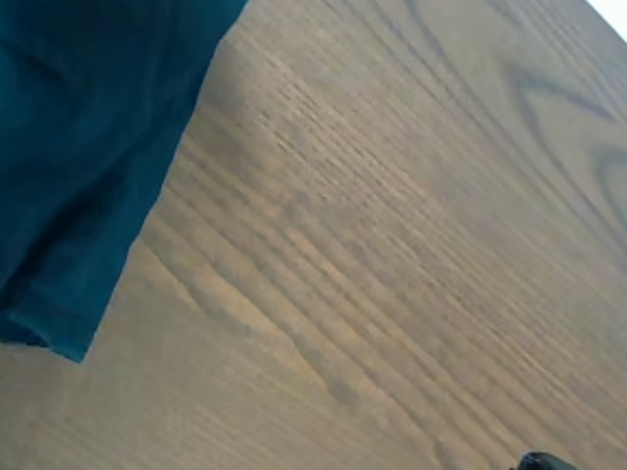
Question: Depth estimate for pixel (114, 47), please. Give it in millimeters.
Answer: 285

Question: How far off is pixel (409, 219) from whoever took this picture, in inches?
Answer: 17.1

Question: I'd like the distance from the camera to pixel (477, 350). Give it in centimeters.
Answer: 45.3

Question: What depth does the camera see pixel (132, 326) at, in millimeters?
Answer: 322

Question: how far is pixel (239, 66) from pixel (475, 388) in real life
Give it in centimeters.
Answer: 23.5

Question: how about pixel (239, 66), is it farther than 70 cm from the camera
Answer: No.

